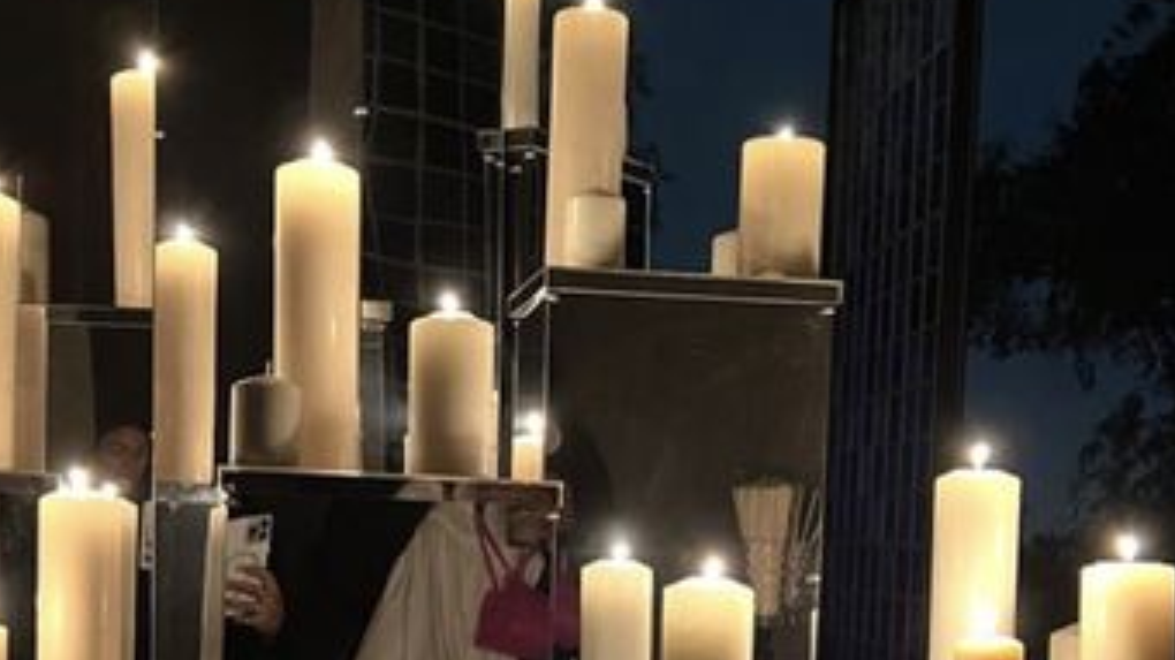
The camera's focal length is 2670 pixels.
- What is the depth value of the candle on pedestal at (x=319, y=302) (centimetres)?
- 267.8 cm.
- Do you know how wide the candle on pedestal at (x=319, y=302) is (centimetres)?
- 8.3 cm.
